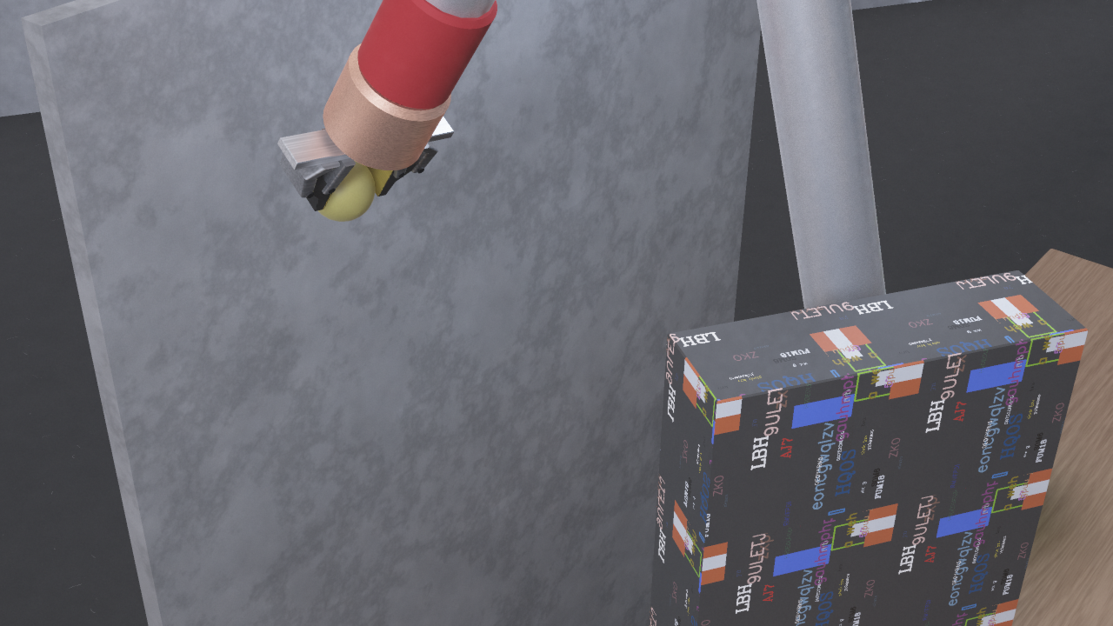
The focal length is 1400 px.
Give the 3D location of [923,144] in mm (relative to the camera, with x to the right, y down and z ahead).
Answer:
(890, -408, 3379)

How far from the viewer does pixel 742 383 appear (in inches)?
25.15

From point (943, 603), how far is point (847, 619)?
2.34 inches

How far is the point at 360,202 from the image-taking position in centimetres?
83.0

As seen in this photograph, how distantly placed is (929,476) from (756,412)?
0.393ft

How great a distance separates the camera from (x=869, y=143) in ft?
11.104

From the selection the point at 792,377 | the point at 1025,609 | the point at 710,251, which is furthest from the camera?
the point at 710,251

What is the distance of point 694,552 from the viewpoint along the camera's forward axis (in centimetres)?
68.9

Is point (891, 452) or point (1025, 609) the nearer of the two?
point (891, 452)

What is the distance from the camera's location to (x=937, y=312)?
0.691 metres

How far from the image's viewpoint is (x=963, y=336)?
2.210 feet

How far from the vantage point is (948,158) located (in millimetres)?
3317

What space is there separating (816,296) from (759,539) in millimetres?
166

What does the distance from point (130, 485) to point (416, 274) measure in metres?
0.294

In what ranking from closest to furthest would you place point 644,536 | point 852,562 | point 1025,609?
point 852,562, point 1025,609, point 644,536

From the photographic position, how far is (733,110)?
1492mm

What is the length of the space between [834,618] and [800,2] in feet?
1.048

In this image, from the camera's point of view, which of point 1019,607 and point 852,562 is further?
point 1019,607

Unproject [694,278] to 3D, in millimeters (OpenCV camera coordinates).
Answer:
(154, -38, 1556)

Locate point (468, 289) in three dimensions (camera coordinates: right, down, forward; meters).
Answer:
(-0.077, -0.020, 1.218)

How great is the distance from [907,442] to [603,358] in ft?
2.569

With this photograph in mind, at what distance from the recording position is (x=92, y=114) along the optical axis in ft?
2.767
